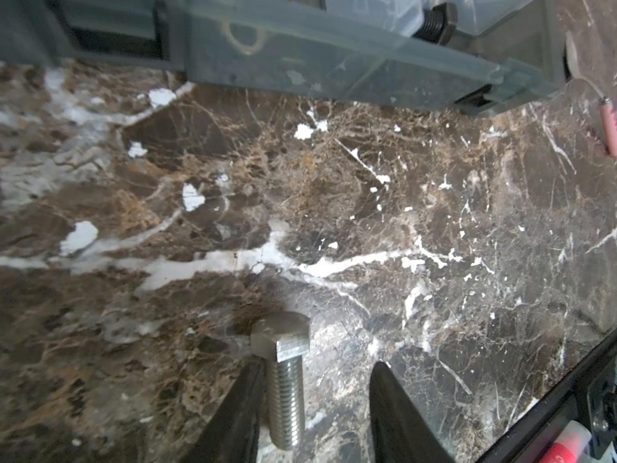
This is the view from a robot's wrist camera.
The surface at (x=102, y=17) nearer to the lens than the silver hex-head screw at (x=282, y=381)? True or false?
True

